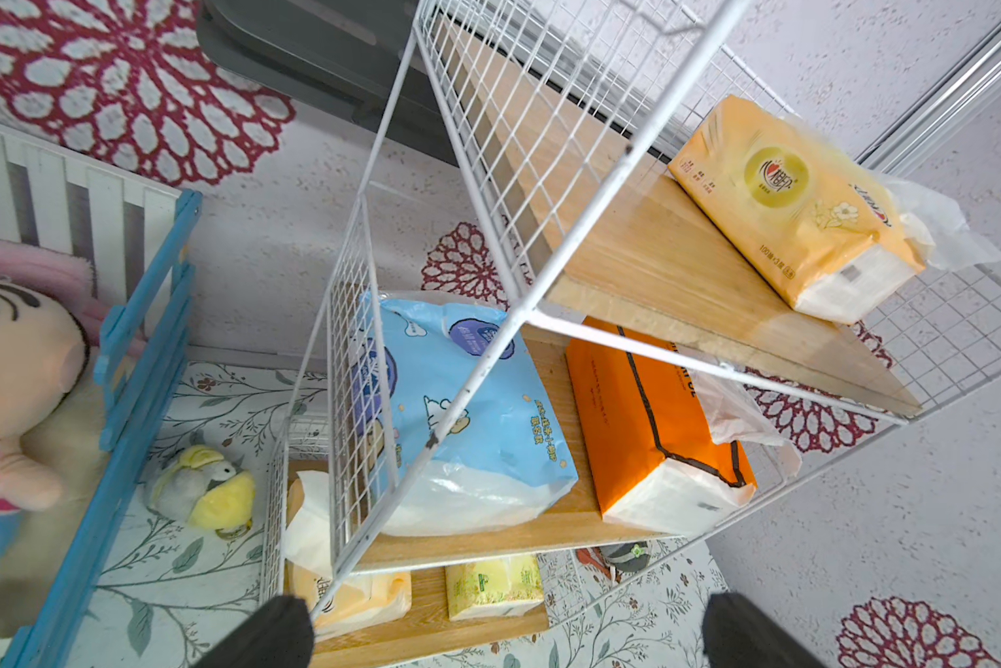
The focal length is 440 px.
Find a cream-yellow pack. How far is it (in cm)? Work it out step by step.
Position in the image: (804, 210)
Edges: (699, 127), (894, 291)
Size in the image = √((894 - 699)² + (291 - 127)²) = 255 px
Physical size ≈ 14.2 cm
Depth = focal length · physical size / size in the image = 440 · 14.2 / 255 = 24.5 cm
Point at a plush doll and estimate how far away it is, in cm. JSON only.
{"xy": [203, 493], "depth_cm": 36.6}
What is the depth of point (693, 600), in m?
0.671
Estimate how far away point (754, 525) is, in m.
0.759
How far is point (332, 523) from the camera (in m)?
0.227
